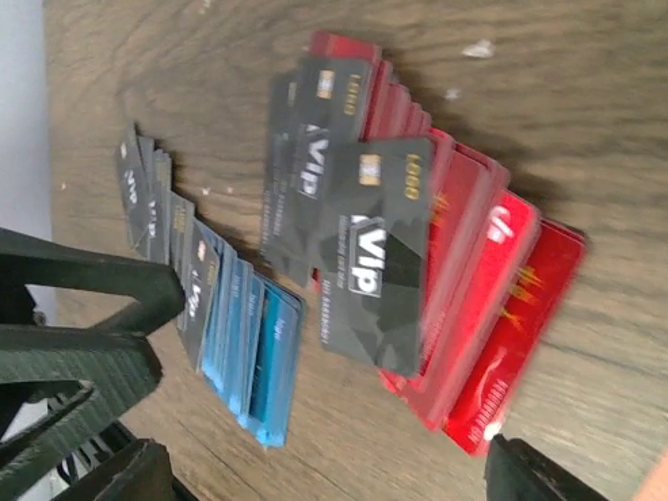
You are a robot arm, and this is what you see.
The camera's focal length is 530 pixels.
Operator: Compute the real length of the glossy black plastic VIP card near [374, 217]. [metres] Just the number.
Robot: 0.086
